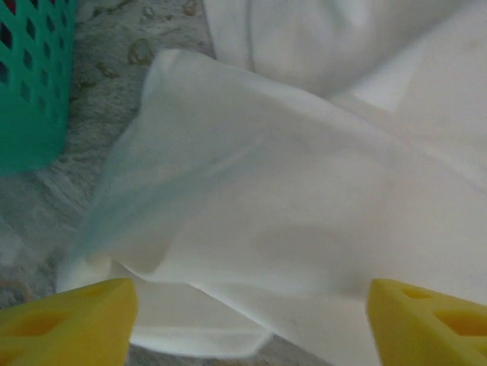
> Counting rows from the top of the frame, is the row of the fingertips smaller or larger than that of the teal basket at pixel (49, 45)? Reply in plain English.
The row number is larger for the fingertips.
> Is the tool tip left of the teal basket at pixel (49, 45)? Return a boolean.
False
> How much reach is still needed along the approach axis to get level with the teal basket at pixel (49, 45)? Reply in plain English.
2.2 inches from the fingertips.
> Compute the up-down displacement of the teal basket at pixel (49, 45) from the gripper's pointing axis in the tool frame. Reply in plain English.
The teal basket at pixel (49, 45) is 2.8 inches up.
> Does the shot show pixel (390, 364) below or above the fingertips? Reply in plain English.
Pixel (390, 364) appears below the fingertips in the shot.
